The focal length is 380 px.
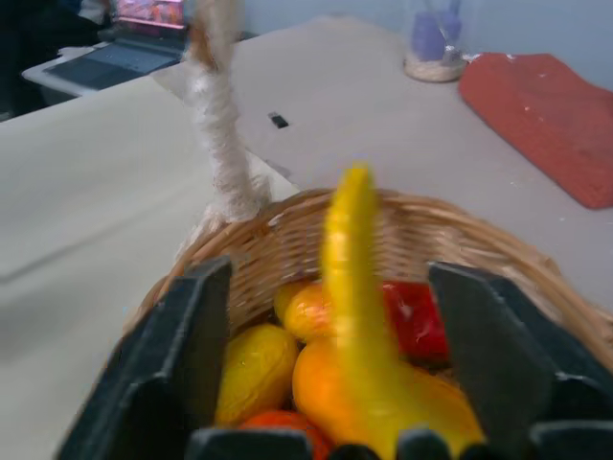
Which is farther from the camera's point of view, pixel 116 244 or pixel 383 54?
pixel 383 54

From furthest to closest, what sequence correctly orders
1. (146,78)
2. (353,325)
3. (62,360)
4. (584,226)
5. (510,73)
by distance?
(146,78) > (510,73) > (584,226) > (62,360) > (353,325)

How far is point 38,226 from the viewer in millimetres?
348

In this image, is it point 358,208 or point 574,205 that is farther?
point 574,205

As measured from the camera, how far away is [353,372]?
0.152 meters

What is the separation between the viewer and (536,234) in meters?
0.320

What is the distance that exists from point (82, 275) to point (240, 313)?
0.548ft

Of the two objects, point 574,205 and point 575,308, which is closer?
point 575,308

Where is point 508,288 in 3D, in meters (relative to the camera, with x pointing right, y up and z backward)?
(0.042, -0.012, -0.078)

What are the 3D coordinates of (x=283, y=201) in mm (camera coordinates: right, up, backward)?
(-10, 15, -203)

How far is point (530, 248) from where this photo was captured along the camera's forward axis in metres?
0.177

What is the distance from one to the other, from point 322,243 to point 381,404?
103mm

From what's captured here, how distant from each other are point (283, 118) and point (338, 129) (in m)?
0.073

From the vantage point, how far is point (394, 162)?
0.402 meters

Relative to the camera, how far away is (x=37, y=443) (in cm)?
22.0

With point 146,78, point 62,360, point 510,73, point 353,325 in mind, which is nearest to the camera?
point 353,325

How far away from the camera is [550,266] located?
168 millimetres

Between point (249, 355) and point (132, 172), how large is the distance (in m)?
0.281

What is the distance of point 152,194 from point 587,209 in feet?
1.336

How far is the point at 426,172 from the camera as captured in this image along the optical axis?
1.268ft

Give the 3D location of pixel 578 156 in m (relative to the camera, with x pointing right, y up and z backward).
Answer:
(0.251, 0.067, -0.342)

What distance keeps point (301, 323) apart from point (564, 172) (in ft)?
0.980

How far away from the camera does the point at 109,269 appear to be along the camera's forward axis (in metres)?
0.308
